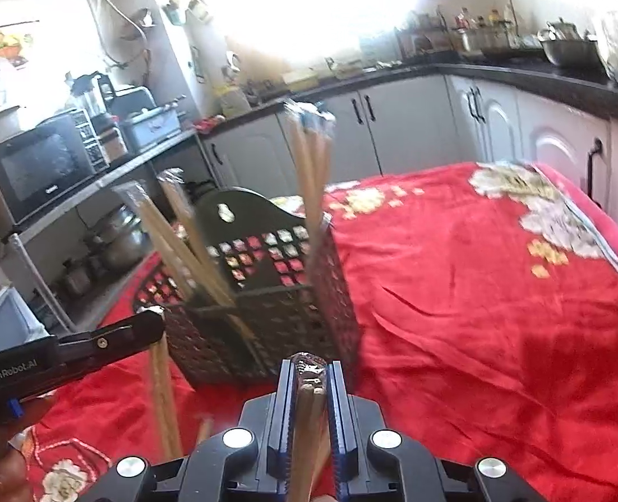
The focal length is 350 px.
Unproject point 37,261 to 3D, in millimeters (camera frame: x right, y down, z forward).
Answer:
(-1077, 6, 1055)

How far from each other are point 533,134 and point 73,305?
150.8 centimetres

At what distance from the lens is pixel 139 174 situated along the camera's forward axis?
175.9 cm

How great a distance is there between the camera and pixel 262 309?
9.43 inches

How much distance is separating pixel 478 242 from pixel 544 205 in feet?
0.455

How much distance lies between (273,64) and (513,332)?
216.3 centimetres

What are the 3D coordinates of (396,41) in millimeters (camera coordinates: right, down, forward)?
(517, -1274, 1752)

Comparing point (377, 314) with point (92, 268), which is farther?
point (92, 268)

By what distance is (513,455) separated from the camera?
162mm

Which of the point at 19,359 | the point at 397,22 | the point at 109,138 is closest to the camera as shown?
the point at 19,359

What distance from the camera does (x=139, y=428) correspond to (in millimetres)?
285

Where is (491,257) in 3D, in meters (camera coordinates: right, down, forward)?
(0.196, 0.003, 0.335)

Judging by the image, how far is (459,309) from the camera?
282 millimetres

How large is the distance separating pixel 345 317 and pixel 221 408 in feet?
0.463

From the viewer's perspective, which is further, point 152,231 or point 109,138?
point 109,138

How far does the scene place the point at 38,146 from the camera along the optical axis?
0.809 meters

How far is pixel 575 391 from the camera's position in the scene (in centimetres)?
17.7

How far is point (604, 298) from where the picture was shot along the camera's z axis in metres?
0.212

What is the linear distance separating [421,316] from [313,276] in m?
0.129

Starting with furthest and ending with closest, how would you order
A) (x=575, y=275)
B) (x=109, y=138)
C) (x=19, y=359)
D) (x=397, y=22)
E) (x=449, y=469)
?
(x=397, y=22) > (x=109, y=138) > (x=575, y=275) > (x=19, y=359) > (x=449, y=469)

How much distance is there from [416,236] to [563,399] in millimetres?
273

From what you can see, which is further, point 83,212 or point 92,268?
point 83,212

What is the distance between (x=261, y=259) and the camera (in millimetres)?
284
